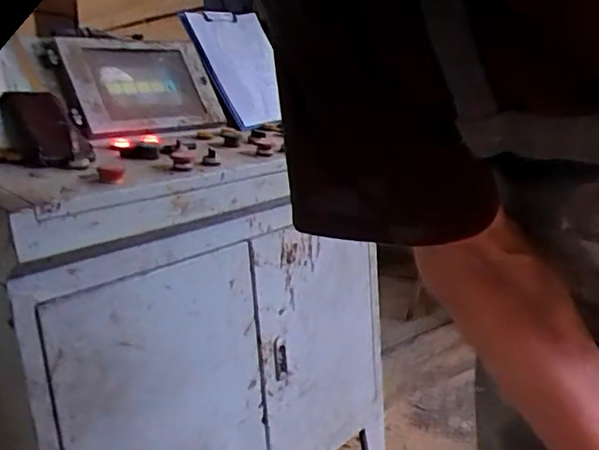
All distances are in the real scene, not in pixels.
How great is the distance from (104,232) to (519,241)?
1.776 feet

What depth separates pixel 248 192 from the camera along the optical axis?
945mm

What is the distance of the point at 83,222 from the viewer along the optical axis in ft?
2.44

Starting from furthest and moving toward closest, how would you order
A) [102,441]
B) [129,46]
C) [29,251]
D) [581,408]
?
[129,46]
[102,441]
[29,251]
[581,408]

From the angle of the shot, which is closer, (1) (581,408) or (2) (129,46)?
(1) (581,408)

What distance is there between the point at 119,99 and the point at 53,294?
0.45 m

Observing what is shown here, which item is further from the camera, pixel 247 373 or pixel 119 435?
pixel 247 373

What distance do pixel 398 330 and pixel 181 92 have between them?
134.6 cm

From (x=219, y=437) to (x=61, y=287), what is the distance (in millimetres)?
426

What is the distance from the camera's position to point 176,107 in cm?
116.8

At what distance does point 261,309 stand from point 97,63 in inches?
21.73

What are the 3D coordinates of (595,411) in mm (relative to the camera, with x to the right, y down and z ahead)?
(183, 115, 355)

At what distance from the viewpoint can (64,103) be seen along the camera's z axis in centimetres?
103.0

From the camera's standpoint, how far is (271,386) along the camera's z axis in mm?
1086

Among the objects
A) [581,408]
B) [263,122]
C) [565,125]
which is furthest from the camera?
[263,122]

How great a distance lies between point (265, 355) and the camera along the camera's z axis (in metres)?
1.07

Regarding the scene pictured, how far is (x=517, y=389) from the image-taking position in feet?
1.24

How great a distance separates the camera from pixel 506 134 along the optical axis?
29.0cm

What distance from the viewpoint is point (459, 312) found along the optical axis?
1.353 ft

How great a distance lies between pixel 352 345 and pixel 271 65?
0.70m

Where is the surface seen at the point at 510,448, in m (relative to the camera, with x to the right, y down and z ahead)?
(0.172, 0.182, 0.468)

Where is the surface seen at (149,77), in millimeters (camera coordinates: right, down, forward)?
(-304, -298, 1162)

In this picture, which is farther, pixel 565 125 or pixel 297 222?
pixel 297 222
